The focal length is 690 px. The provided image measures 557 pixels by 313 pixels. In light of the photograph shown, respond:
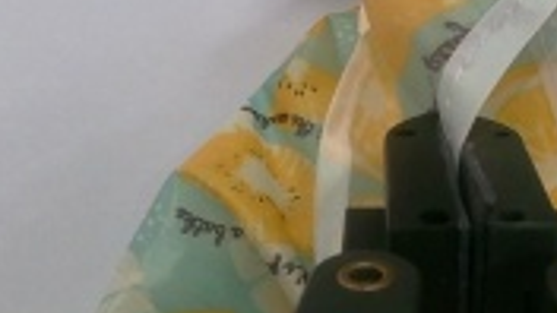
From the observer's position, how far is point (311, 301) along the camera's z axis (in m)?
0.072

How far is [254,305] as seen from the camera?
0.555 feet

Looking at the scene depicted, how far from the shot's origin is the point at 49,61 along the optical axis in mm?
241

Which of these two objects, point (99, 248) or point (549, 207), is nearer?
point (549, 207)

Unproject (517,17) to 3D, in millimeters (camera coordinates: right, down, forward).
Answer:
(44, -26, 123)

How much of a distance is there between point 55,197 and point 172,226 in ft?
0.179

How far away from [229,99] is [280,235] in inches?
3.18

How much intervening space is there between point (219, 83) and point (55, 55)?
0.054 meters

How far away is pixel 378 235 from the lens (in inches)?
3.66

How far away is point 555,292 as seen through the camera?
0.070 m

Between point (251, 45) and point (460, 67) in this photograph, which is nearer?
point (460, 67)

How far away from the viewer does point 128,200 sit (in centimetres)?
21.2

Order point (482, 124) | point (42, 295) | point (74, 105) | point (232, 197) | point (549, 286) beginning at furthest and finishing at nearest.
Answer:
point (74, 105)
point (42, 295)
point (232, 197)
point (482, 124)
point (549, 286)

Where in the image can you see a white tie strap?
(488, 49)

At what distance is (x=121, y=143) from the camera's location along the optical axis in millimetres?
224

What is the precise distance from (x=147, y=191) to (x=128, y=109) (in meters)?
0.032

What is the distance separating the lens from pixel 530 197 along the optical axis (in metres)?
0.087

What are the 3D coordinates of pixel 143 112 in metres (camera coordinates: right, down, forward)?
(-0.041, -0.014, 0.230)
